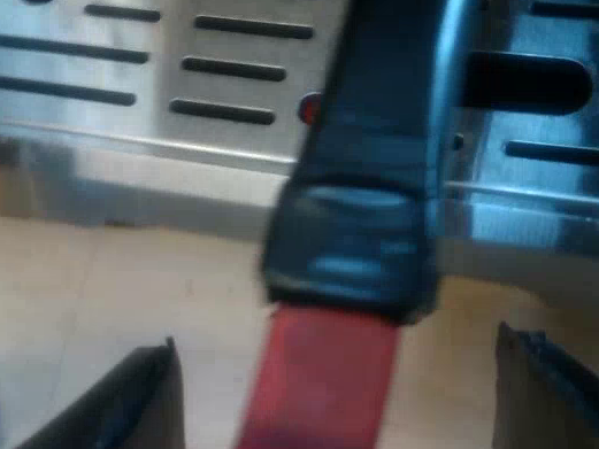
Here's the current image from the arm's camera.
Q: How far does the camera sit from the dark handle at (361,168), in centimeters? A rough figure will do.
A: Depth: 12cm.
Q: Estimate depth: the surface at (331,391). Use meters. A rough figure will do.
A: 0.11m, roughly.
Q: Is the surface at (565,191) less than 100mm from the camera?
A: No
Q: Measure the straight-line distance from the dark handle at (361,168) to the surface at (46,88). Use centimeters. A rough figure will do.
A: Just about 17cm.
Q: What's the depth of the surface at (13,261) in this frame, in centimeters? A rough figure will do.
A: 30cm or so.
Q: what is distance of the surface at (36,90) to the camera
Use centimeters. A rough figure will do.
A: Roughly 26cm from the viewpoint.
